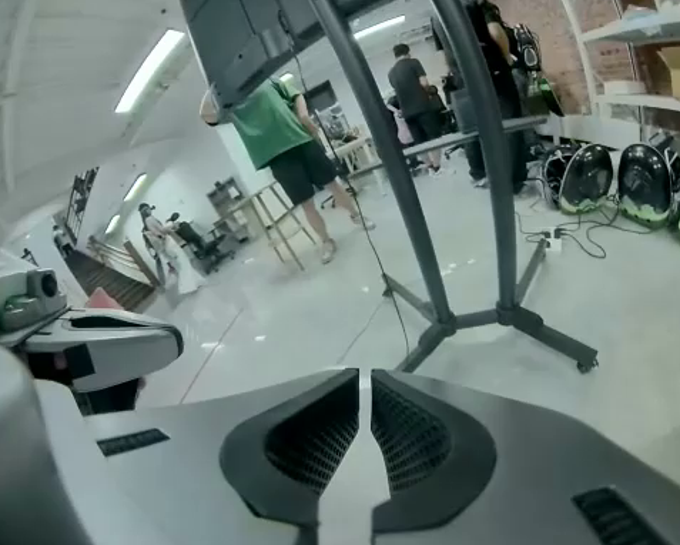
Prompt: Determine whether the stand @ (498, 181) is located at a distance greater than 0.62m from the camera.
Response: no

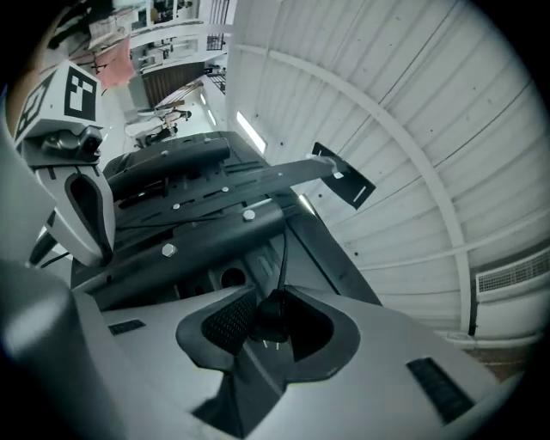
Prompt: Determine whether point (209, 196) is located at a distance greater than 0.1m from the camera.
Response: yes

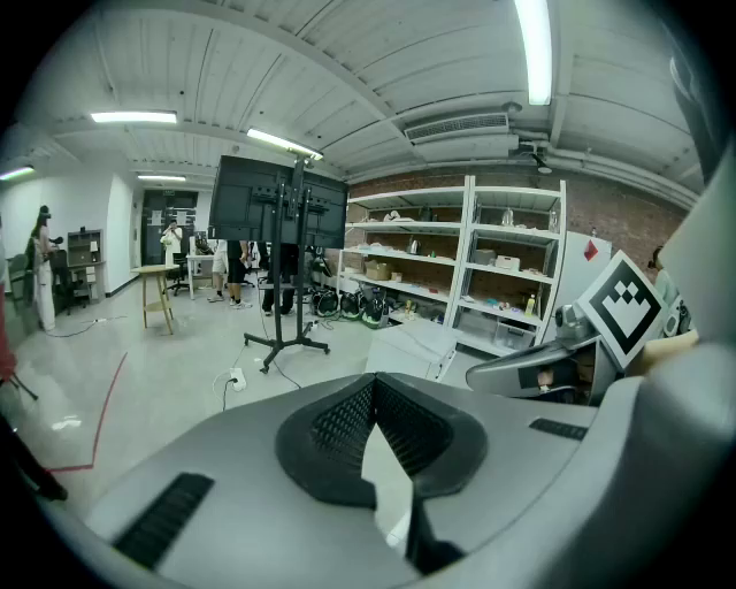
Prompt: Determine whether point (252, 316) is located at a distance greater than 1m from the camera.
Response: yes

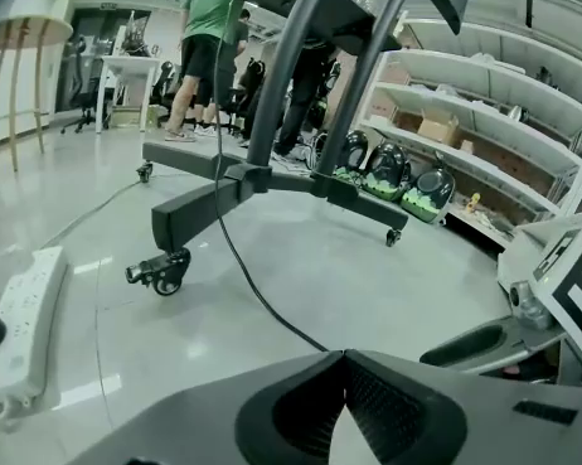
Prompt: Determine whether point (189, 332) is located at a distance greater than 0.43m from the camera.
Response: no

